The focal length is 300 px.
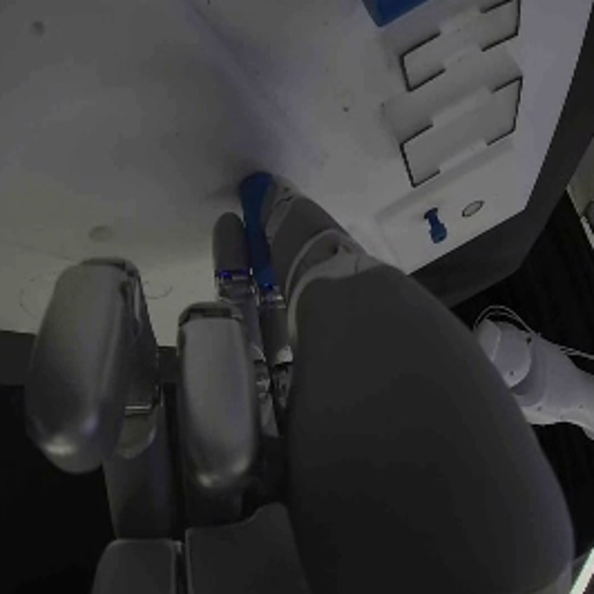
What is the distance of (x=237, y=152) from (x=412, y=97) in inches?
2.96

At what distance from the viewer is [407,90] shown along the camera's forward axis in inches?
4.32

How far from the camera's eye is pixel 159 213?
12.7 cm

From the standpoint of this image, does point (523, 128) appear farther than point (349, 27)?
Yes

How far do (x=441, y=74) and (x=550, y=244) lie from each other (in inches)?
60.52

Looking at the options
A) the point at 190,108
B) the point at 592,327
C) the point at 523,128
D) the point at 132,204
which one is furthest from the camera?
the point at 592,327

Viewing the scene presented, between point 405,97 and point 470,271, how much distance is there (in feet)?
1.380

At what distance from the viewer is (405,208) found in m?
0.207

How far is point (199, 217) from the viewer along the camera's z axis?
5.50 inches

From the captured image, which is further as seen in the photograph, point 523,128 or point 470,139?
point 523,128

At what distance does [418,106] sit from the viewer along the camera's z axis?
11.6 cm

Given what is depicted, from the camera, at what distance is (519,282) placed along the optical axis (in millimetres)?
1167

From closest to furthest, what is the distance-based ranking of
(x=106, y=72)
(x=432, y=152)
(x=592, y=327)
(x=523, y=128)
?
(x=106, y=72), (x=432, y=152), (x=523, y=128), (x=592, y=327)

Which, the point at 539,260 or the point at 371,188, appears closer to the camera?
the point at 371,188

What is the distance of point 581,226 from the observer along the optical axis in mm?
1037

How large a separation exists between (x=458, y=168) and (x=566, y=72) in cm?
9.5

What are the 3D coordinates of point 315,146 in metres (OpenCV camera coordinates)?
(0.008, -0.059, 0.142)

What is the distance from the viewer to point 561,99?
0.144 m

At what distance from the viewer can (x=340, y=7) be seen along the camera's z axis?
0.087 m

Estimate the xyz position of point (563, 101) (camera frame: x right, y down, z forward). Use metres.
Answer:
(0.189, -0.119, 0.147)

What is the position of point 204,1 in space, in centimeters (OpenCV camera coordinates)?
(-3.0, -7.2, 7.5)

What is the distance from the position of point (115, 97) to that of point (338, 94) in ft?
0.288
